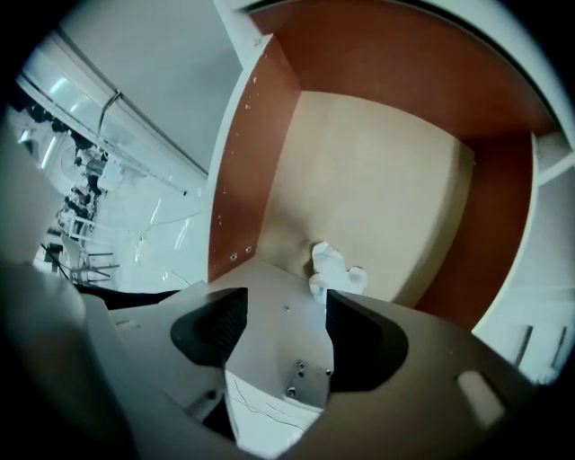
The crumpled paper seen at <334, 270> and the drawer seen at <377, 180>: which is further from the camera?
Answer: The crumpled paper
The spot at <344, 112> and the spot at <205, 224>: which is further from the camera?
Answer: The spot at <344, 112>
The spot at <333, 156> and the spot at <204, 278>: which is further from the camera?
Answer: The spot at <333, 156>
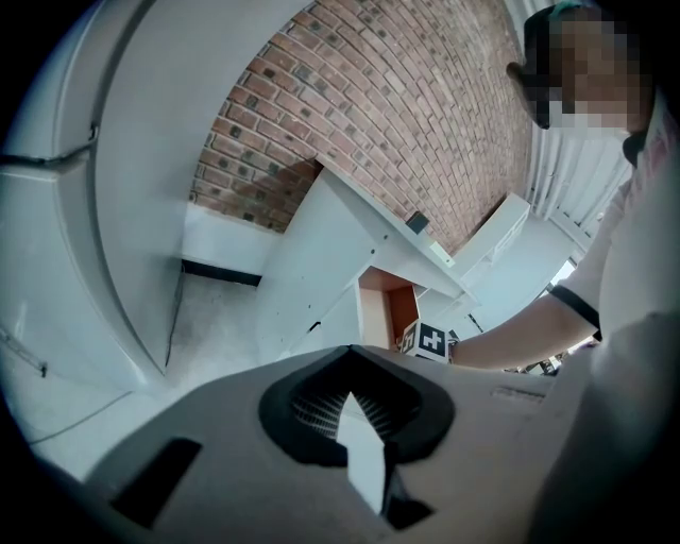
The drawer seen at <381, 311> and the spot at <480, 250>: which is further from the camera?
Answer: The spot at <480, 250>
The spot at <470, 327> and the white desk seen at <318, 255>: which is further from the camera?
Answer: The spot at <470, 327>
The spot at <339, 205> and the spot at <326, 137>: which is further from the camera?
Answer: The spot at <326, 137>
